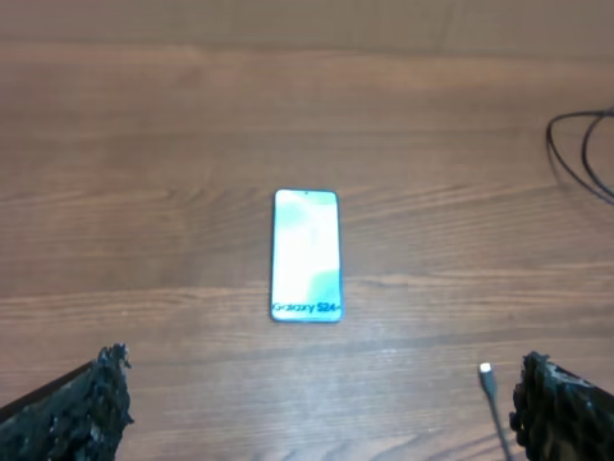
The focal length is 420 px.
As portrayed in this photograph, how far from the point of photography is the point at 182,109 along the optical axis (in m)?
0.546

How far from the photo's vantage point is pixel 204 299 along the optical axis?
434mm

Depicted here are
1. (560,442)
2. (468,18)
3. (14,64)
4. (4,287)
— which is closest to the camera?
(560,442)

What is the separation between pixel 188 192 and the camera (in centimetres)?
49.1

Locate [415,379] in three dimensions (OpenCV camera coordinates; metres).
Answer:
(0.110, 0.151, 0.415)

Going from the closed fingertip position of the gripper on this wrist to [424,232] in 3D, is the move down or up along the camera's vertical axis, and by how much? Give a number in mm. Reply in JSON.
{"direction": "up", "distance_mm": 32}

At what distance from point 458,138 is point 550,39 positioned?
26.5 cm

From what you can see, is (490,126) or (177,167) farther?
(490,126)

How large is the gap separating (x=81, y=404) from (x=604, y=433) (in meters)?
0.093

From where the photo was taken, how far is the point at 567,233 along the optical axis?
1.685 ft

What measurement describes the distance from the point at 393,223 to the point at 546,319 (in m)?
0.205

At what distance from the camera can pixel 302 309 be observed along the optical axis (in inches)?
16.90

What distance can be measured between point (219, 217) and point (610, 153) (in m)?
0.566

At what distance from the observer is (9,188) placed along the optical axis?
47.3 cm

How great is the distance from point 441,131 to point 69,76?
50.2 cm

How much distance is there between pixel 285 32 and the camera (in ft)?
1.948

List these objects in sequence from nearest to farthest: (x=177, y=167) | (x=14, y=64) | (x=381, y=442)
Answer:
1. (x=381, y=442)
2. (x=177, y=167)
3. (x=14, y=64)

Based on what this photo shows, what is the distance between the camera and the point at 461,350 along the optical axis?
0.432m

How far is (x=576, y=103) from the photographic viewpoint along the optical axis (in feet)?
2.064

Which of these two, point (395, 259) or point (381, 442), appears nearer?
point (381, 442)

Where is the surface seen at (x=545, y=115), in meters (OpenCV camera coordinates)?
(0.360, -0.173, 0.608)

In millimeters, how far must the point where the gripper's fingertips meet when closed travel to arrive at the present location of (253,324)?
342

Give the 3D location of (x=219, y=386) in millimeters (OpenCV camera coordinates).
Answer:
(-83, 147, 397)

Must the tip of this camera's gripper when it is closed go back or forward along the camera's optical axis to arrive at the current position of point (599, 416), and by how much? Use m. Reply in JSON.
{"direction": "back", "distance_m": 0.028}

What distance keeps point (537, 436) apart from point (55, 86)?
631 millimetres

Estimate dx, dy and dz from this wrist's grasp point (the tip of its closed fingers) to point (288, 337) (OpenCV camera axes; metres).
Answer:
(-0.022, 0.074, 0.328)

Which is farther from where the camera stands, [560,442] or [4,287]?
[4,287]
